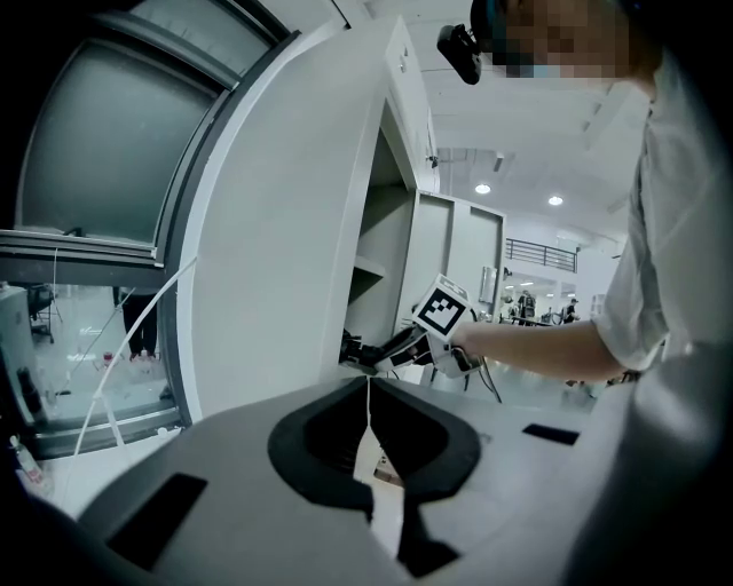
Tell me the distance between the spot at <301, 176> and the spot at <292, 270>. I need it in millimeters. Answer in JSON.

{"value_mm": 93}

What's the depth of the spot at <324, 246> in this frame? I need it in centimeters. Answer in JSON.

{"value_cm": 13.7}

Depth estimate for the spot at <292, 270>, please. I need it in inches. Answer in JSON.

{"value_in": 5.7}

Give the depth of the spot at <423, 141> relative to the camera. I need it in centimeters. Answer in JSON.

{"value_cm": 37.9}

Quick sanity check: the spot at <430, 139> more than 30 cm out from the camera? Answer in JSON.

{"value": true}

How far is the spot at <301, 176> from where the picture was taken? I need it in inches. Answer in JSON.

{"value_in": 5.6}

